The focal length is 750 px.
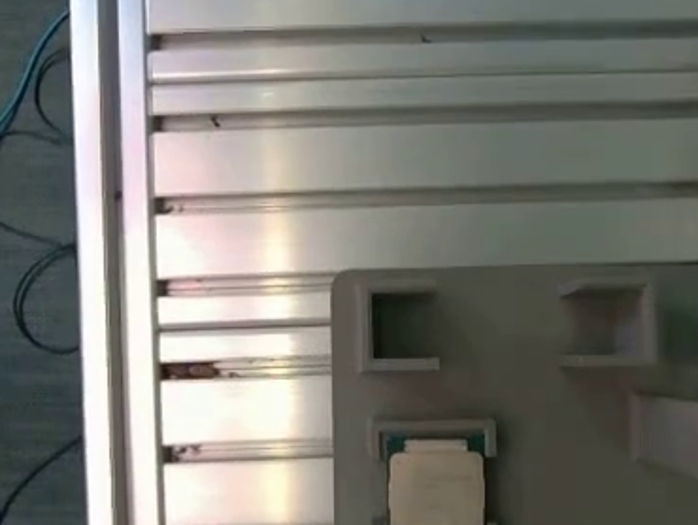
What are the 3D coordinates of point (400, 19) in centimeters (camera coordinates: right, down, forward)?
(2.6, -11.7, 37.3)

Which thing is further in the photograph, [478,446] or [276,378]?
[276,378]

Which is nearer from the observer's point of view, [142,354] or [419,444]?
[419,444]

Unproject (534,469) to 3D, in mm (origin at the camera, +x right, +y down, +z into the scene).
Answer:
(88, 98, 341)

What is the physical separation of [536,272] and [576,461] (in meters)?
0.092

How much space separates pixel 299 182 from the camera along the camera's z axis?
0.366 meters

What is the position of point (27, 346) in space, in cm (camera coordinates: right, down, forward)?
(-50.7, 13.4, 119.8)

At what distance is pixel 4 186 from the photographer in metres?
1.224

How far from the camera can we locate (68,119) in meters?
1.233

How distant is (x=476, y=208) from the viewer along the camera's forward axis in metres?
0.361

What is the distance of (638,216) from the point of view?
35.8 cm

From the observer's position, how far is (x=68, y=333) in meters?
1.199

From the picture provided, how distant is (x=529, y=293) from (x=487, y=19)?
13.5cm

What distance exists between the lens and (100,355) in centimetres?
35.8

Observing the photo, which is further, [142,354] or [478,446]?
[142,354]

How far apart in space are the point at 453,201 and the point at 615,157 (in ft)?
0.269

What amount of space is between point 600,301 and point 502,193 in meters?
0.070

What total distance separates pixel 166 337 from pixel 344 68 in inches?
6.10

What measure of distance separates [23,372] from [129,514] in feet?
3.068

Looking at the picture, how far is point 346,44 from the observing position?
37.3 centimetres

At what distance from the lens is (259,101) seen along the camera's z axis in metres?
0.372
